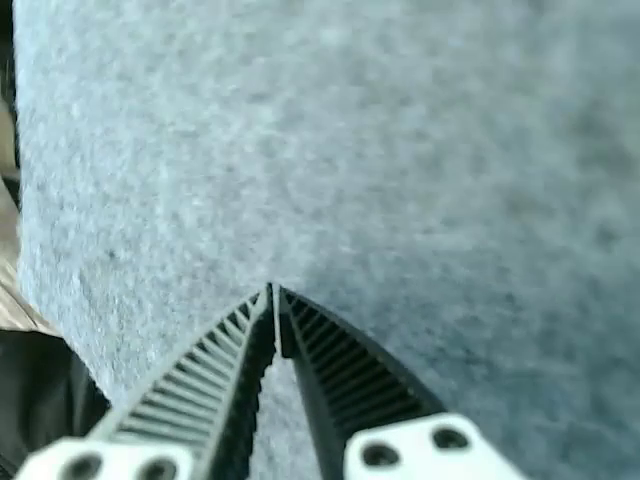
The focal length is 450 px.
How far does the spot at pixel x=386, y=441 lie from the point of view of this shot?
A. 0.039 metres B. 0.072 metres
B
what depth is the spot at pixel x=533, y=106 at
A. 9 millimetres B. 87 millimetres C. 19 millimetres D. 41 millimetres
B
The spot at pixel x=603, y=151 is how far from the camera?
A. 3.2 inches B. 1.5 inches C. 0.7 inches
A
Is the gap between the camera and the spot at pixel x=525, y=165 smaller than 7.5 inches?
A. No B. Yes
B
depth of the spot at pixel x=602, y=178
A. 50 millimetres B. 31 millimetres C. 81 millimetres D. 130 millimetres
C
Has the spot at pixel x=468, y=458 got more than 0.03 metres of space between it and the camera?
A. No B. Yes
B
